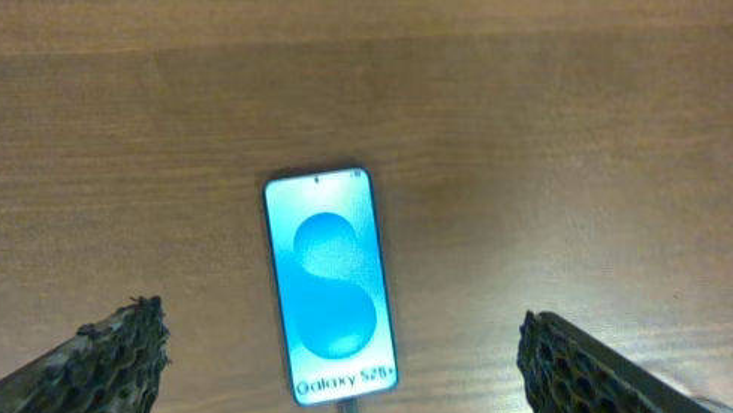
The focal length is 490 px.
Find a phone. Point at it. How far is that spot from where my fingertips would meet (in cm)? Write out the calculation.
Where the fingertips would meet: pixel (345, 334), depth: about 9.5 cm
Phone: pixel (322, 214), depth: about 33.4 cm
Forward = object depth - fingertip depth = 33.4 - 9.5 = 23.9 cm
Right of the fingertips: about -1.9 cm
Down from the fingertips: about 0.2 cm
Total distance = sqrt(forward^2 + right^2 + down^2) = sqrt(23.9^2 + (-1.9)^2 + 0.2^2) = 24.0 cm
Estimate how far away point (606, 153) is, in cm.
38.1
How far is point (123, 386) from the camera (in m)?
0.08
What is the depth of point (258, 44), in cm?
34.1
